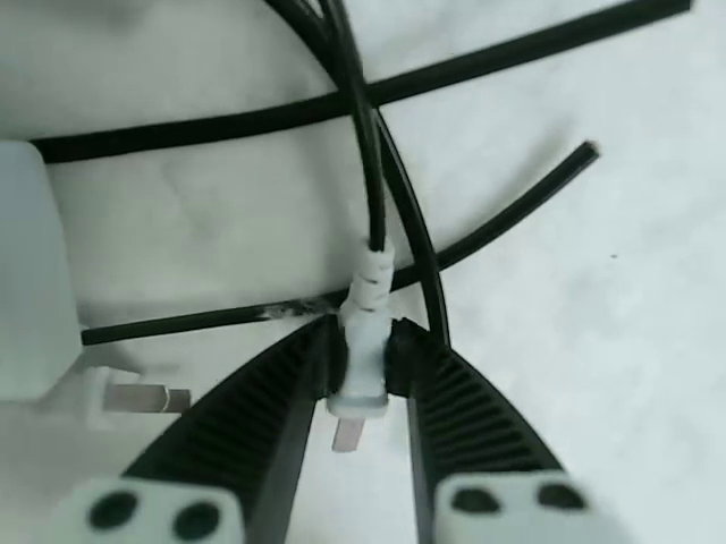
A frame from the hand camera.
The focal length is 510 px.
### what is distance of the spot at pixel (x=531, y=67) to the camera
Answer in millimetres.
Roughly 100 millimetres.

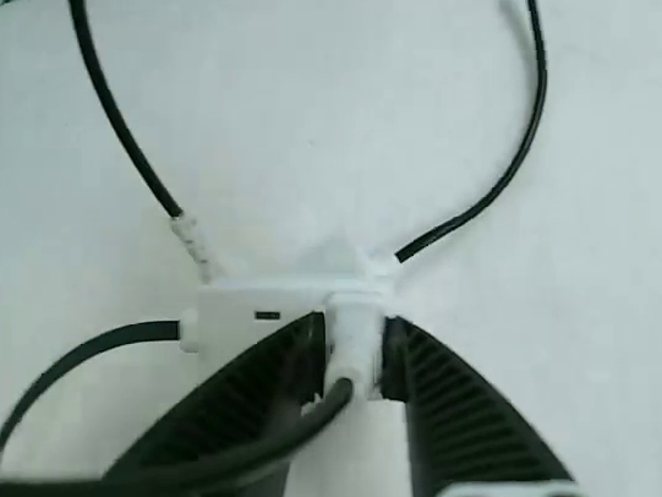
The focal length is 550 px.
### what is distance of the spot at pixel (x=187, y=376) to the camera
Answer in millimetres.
Roughly 199 millimetres.

